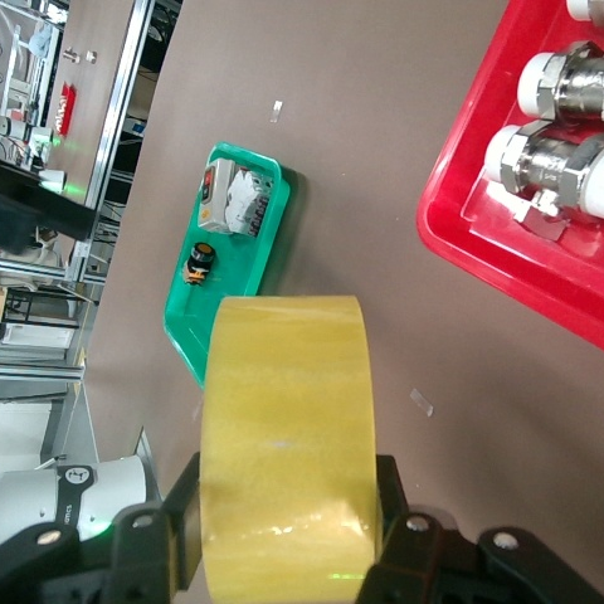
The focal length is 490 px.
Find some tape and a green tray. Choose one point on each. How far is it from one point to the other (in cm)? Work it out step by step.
Tape: pixel (288, 447), depth ≈ 12.8 cm
Green tray: pixel (240, 261), depth ≈ 70.6 cm
Gap across the image ≈ 15.4 cm
Depth gap = 70.6 - 12.8 = 57.8 cm
Distance = sqrt(gap across the image^2 + depth gap^2) = sqrt(15.4^2 + 57.8^2) = 59.8 cm
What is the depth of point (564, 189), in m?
0.287
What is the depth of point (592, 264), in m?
0.310
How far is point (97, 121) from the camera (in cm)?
186.7
